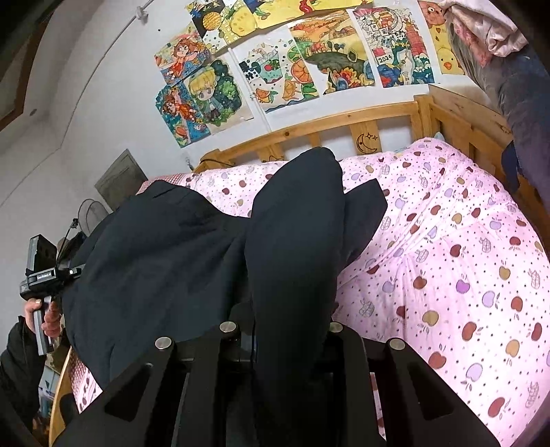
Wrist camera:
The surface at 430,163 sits 29.7 centimetres from the camera.
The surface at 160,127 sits 100.2 centimetres from the camera.
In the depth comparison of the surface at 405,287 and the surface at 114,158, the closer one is the surface at 405,287.
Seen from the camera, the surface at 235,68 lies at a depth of 71.8 centimetres.
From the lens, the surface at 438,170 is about 27.9 centimetres away.
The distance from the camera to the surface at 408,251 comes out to 24.8 centimetres.
